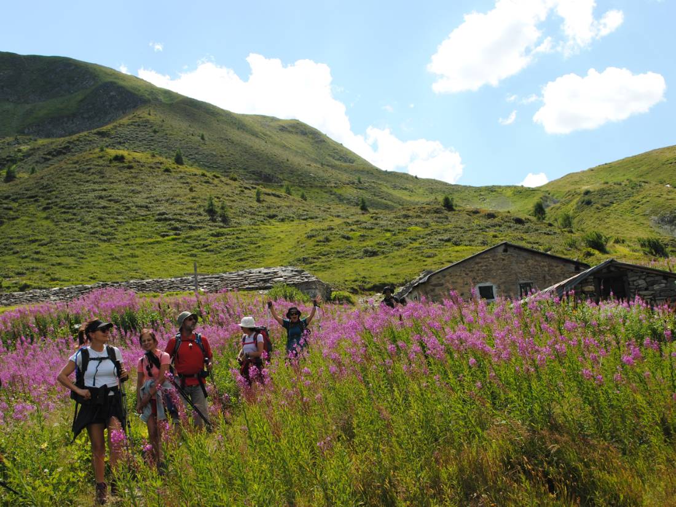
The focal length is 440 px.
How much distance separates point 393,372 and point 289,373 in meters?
1.93

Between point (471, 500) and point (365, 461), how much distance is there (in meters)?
1.02

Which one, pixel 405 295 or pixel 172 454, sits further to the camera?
pixel 405 295

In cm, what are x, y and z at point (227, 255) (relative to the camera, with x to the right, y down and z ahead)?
(-1195, 20, 4747)

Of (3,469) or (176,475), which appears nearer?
(176,475)

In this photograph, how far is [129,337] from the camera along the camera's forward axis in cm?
1528

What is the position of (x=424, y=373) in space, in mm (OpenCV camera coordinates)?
(1074, 1479, 5410)

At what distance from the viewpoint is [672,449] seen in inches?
150

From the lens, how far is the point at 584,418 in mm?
4316

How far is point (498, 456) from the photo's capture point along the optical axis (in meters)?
4.17

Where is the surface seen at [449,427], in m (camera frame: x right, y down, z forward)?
(1.17, 1.82, 4.59)

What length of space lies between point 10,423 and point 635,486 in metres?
8.50

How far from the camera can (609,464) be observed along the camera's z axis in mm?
3836

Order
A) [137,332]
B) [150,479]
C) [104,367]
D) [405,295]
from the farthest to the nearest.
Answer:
[405,295], [137,332], [104,367], [150,479]

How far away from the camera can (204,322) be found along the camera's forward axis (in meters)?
15.8

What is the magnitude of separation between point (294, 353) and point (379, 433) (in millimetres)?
3388

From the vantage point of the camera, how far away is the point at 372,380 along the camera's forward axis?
5.56 meters

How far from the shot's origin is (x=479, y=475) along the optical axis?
4.00 metres

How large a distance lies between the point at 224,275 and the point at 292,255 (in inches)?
584

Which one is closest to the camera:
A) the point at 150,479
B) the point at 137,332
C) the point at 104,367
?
the point at 150,479

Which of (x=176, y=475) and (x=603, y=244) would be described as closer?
(x=176, y=475)

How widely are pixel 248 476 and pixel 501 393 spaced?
2.71m

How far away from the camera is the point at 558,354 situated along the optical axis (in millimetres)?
5004
